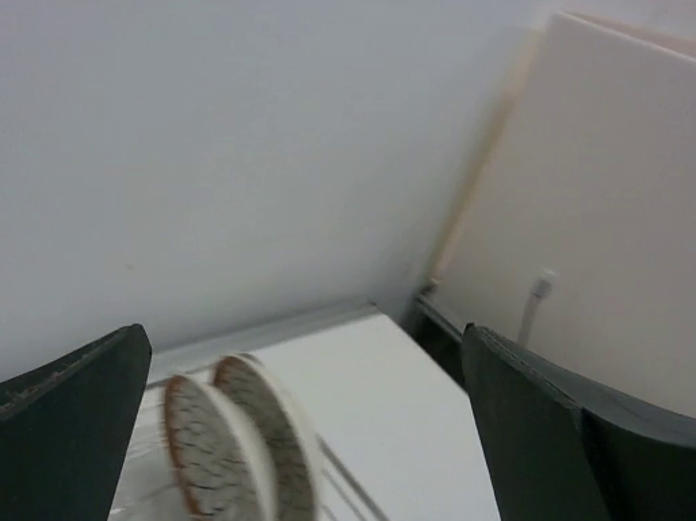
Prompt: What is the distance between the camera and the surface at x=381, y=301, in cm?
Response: 111.6 centimeters

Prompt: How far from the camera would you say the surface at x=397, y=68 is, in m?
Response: 0.774 meters

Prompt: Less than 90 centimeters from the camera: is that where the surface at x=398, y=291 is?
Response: no

